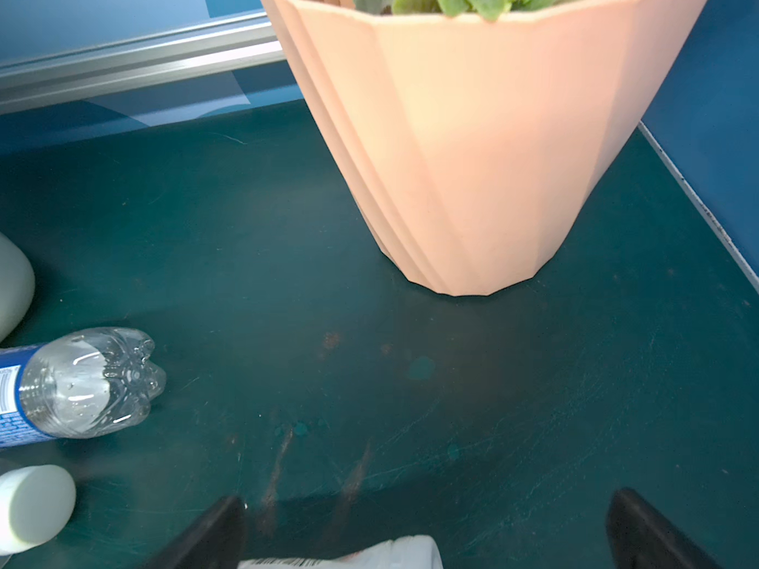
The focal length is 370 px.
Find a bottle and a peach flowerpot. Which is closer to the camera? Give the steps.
Bottle: at (79, 386), depth ≈ 20.7 cm
Peach flowerpot: at (478, 119), depth ≈ 13.3 cm
Compare the depths: 13.3 < 20.7
Closer to the camera: peach flowerpot
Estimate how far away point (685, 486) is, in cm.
20.1
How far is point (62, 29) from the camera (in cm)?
33.4
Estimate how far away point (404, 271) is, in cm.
26.6
